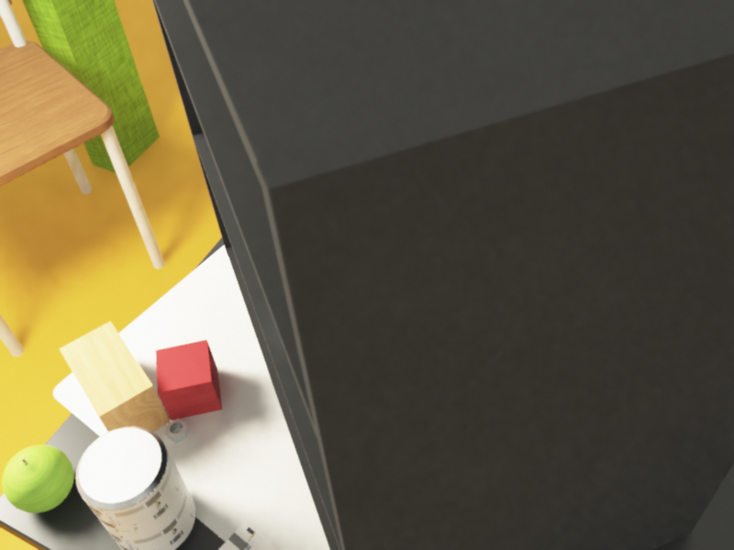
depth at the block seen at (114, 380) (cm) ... 74.3
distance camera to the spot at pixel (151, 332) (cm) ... 86.3
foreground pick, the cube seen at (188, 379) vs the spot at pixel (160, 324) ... cube seen at (188, 379)
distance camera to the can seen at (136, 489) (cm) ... 62.0
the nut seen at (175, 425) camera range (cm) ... 77.8
